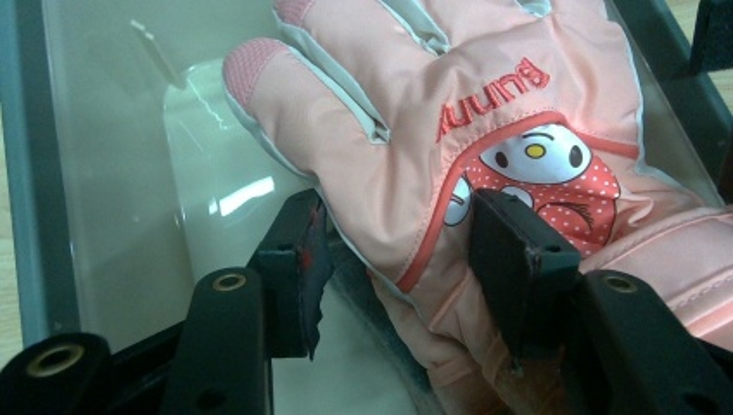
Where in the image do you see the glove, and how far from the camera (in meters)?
(415, 130), 0.090 meters

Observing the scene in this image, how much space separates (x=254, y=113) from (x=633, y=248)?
0.307ft

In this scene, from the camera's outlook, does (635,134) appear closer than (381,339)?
Yes

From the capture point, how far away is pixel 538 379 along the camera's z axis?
7.6 centimetres

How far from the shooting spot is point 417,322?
0.099m

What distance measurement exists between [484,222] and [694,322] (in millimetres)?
40

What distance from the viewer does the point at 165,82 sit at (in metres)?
0.176

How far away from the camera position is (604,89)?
0.096m

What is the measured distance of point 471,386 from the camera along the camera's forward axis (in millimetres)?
95

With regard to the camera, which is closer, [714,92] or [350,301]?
[714,92]

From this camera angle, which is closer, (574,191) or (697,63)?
(574,191)

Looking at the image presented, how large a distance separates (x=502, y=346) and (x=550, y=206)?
0.034m

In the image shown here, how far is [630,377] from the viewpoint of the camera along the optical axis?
0.047 m

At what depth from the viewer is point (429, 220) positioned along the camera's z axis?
0.091m

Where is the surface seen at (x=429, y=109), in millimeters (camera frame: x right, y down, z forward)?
(15, -23, 89)

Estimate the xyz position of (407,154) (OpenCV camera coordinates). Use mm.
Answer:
(10, -13, 91)

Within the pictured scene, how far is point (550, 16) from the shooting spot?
0.096 metres

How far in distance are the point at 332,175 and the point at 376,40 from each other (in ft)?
0.125
